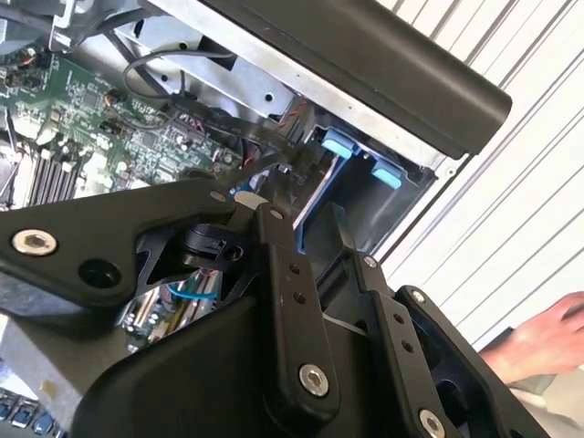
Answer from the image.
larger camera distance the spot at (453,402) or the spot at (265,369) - The spot at (453,402).
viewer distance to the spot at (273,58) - 0.16 m.
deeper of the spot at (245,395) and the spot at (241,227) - The spot at (241,227).
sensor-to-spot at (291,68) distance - 0.16 m.
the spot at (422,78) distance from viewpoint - 0.16 m.
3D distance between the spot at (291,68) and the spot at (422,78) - 0.06 m.
